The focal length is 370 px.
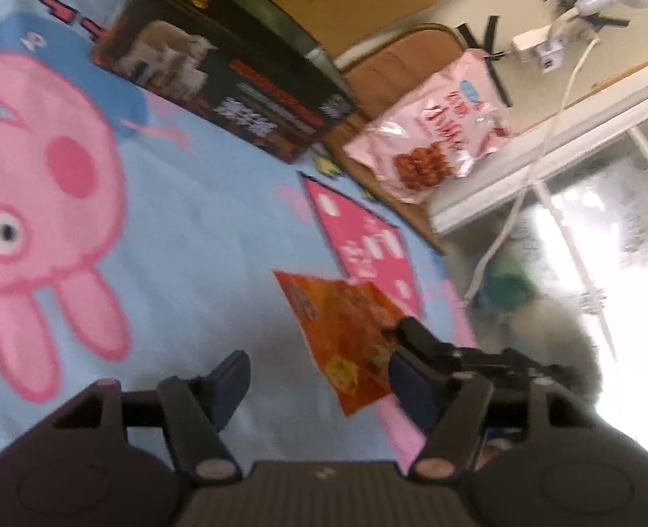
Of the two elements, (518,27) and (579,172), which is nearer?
(518,27)

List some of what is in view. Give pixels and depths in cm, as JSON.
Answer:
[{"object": "black cardboard box", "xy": [222, 64], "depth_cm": 21.1}]

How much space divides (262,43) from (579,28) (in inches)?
19.40

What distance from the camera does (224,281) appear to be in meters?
0.190

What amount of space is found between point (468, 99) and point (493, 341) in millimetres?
474

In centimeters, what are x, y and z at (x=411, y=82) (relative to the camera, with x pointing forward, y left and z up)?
(47.2, -12.4, 25.7)

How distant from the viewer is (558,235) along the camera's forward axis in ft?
2.078

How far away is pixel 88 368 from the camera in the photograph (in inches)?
4.34

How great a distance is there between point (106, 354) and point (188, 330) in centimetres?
4.3

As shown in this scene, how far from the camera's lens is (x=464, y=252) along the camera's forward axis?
756 mm

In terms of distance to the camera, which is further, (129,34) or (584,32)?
(584,32)

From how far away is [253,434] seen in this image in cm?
15.8

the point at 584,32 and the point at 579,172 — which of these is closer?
the point at 584,32

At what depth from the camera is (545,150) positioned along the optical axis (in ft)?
2.130

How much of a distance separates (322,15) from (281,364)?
1.290 feet

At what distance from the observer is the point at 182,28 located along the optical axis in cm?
17.8

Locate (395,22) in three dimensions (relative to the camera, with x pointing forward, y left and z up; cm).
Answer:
(40.0, -9.1, 31.2)

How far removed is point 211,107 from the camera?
0.238 metres
